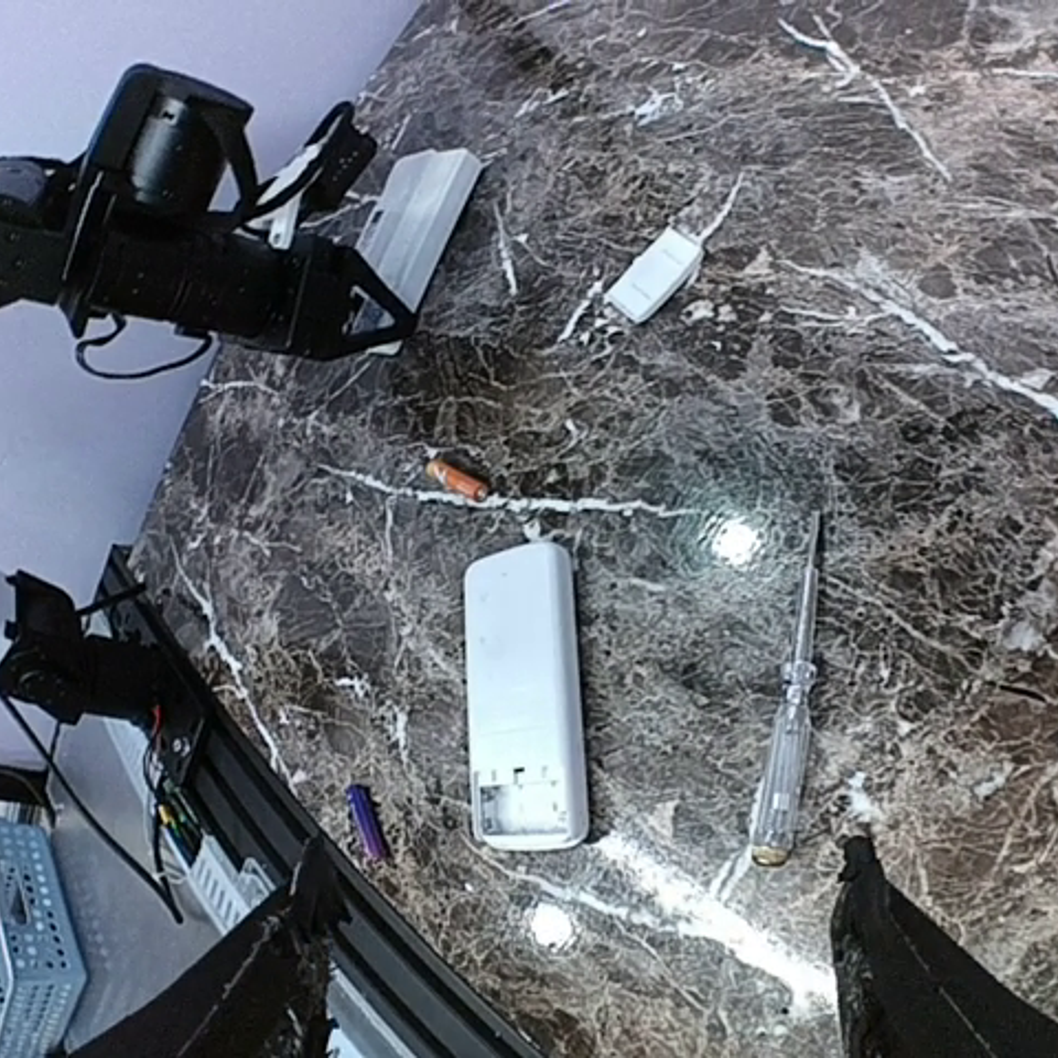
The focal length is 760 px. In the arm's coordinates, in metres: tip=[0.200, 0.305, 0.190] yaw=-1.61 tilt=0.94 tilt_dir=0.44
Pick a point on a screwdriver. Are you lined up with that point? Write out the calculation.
Screwdriver: pixel (776, 803)
Where the gripper would land if lowered vertically: (860, 830)
Error right in the picture ≈ -0.028 m
Error up in the picture ≈ 0.012 m
Picture right, in the arm's axes = (cos(yaw), sin(yaw)) = (cos(-1.61), sin(-1.61)) = (-0.039, -0.999)
Picture up, in the arm's axes = (-sin(yaw), cos(yaw)) = (0.999, -0.039)
Move = error right × picture right + error up × picture up = -0.028 × (-0.039, -0.999) + 0.012 × (0.999, -0.039) = (0.013, 0.028) m
Goal = tip + move = (0.200, 0.305) + (0.013, 0.028) = (0.213, 0.333) m
Length of the move = √(0.013² + 0.028²) = 0.031 m
Lined up (within 0.02 m)? 0.031 ≥ 0.02, so no
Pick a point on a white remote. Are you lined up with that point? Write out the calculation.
White remote: pixel (521, 622)
Where the gripper would land if lowered vertically: (860, 830)
Error right in the picture ≈ -0.137 m
Error up in the picture ≈ 0.092 m
Picture right, in the arm's axes = (cos(yaw), sin(yaw)) = (cos(-1.61), sin(-1.61)) = (-0.039, -0.999)
Picture up, in the arm's axes = (-sin(yaw), cos(yaw)) = (0.999, -0.039)
Move = error right × picture right + error up × picture up = -0.137 × (-0.039, -0.999) + 0.092 × (0.999, -0.039) = (0.097, 0.133) m
Goal = tip + move = (0.200, 0.305) + (0.097, 0.133) = (0.297, 0.438) m
Length of the move = √(0.097² + 0.133²) = 0.165 m
Lined up (within 0.02 m)? 0.165 ≥ 0.02, so no
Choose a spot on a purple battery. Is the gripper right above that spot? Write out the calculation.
Purple battery: pixel (369, 832)
Where the gripper would land if lowered vertically: (860, 830)
Error right in the picture ≈ -0.245 m
Error up in the picture ≈ -0.006 m
Picture right, in the arm's axes = (cos(yaw), sin(yaw)) = (cos(-1.61), sin(-1.61)) = (-0.039, -0.999)
Picture up, in the arm's axes = (-sin(yaw), cos(yaw)) = (0.999, -0.039)
Move = error right × picture right + error up × picture up = -0.245 × (-0.039, -0.999) + (-0.006) × (0.999, -0.039) = (0.004, 0.245) m
Goal = tip + move = (0.200, 0.305) + (0.004, 0.245) = (0.204, 0.550) m
Length of the move = √(0.004² + 0.245²) = 0.245 m
Lined up (within 0.02 m)? 0.245 ≥ 0.02, so no
